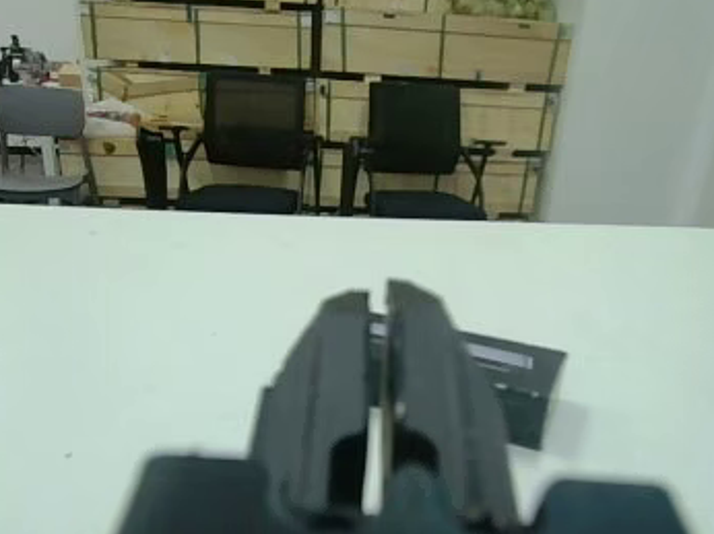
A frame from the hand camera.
From where the picture was taken, point (611, 448) is about 25.2 cm away.
From where the picture was taken, point (73, 423) is about 25.7 cm away.
From where the picture was taken, point (261, 21) is about 298.3 cm away.
